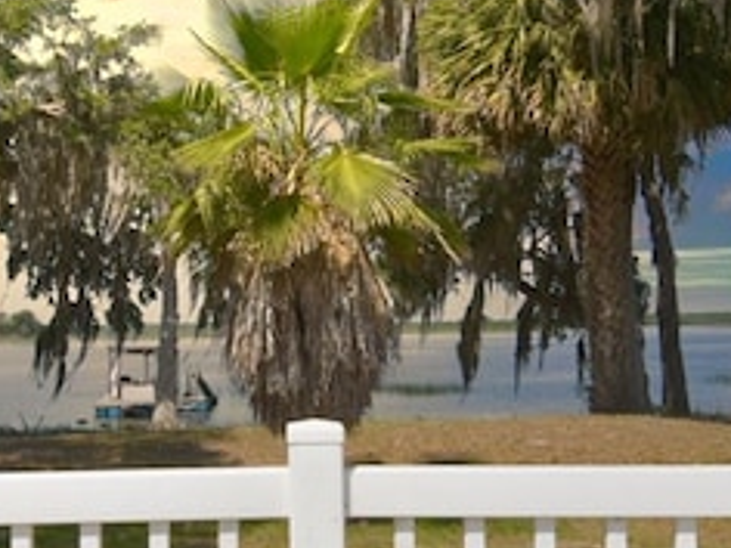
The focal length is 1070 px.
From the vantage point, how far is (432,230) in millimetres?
7451

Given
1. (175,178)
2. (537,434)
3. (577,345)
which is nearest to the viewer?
(537,434)

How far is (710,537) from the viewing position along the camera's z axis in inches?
286

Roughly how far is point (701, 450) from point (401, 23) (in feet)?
19.5

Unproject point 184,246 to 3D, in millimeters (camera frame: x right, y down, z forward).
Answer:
(-1332, -198, 7736)

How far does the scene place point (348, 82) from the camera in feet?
24.7

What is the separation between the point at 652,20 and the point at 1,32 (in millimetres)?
7594

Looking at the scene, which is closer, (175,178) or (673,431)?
(673,431)

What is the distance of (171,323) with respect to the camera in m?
16.0

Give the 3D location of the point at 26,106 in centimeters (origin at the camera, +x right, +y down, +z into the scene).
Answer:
(-438, -215, 1358)

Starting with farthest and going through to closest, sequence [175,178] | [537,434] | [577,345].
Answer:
[577,345] > [175,178] > [537,434]

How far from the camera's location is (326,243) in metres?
7.26

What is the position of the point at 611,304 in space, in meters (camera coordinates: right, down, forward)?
(2.65, 0.35, 12.03)

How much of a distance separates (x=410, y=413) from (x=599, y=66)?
4.81m

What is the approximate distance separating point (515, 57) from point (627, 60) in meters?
1.11

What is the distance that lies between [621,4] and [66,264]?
1007cm

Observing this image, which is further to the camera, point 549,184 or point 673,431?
point 549,184

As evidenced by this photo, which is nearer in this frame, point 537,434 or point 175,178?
point 537,434

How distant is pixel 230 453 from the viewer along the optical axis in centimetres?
1002

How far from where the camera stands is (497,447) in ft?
31.7

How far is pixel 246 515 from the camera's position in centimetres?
199

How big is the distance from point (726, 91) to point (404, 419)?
4.86 metres

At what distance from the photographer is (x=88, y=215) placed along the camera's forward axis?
49.2 feet
